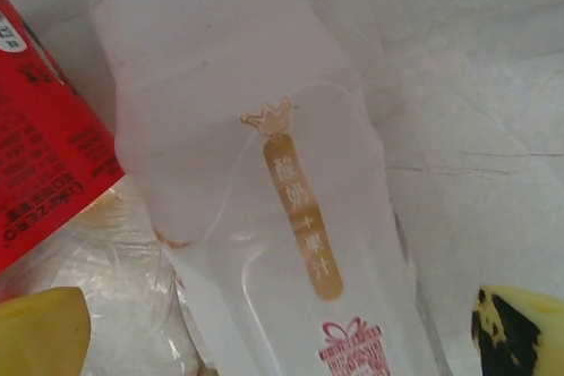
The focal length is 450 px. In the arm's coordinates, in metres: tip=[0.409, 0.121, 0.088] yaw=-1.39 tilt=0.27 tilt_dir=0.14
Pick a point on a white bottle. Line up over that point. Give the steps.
White bottle: at (248, 145)
Going straight down, the gripper lands at: (278, 294)
Gap right in the image ≈ -0.006 m
Gap up in the image ≈ 0.035 m
Image right, in the arm's axes = (cos(yaw), sin(yaw)) = (cos(-1.39), sin(-1.39)) = (0.180, -0.984)
Image up, in the arm's axes = (-sin(yaw), cos(yaw)) = (0.984, 0.180)
Move = gap right · image right + gap up · image up = -0.006 · (0.180, -0.984) + 0.035 · (0.984, 0.180) = (0.033, 0.012) m
New position = tip + move = (0.409, 0.121) + (0.033, 0.012) = (0.442, 0.133) m
Distance to move = √(0.033² + 0.012²) = 0.035 m
Lined up already (within 0.02 m)? 0.035 ≥ 0.02, so no
